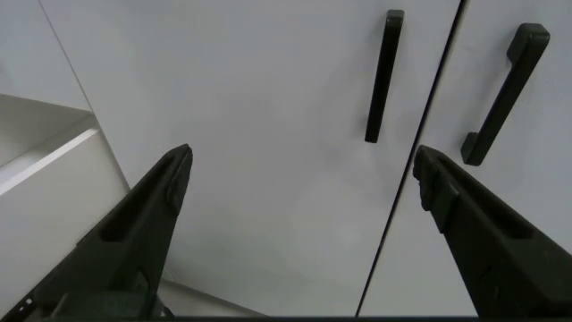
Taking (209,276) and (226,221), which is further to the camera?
(209,276)

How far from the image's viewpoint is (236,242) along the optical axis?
0.465 meters

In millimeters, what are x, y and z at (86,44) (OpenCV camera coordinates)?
(-221, -130, 323)

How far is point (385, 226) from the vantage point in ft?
1.081

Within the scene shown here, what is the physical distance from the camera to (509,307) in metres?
0.070

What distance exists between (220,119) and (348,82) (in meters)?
0.147

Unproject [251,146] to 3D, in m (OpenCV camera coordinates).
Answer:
(-0.038, -0.017, 0.334)

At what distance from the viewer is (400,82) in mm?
238

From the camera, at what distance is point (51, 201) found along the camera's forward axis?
0.380 m

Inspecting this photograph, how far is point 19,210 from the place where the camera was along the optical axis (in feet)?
1.135

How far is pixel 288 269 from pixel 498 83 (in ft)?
1.181

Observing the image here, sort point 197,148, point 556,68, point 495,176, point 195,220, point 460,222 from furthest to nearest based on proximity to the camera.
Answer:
1. point 195,220
2. point 197,148
3. point 495,176
4. point 556,68
5. point 460,222

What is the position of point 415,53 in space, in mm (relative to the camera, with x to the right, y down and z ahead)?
(99, -83, 223)

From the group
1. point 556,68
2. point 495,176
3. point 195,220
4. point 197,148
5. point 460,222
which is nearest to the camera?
point 460,222

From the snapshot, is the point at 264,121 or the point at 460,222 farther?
the point at 264,121

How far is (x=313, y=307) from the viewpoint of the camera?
1.602 feet

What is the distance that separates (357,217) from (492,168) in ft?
0.462

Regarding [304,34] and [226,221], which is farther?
[226,221]

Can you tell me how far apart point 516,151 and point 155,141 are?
1.275ft

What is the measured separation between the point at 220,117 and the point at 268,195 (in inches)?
4.51

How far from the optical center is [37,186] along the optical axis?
0.360 m

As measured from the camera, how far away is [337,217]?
348mm
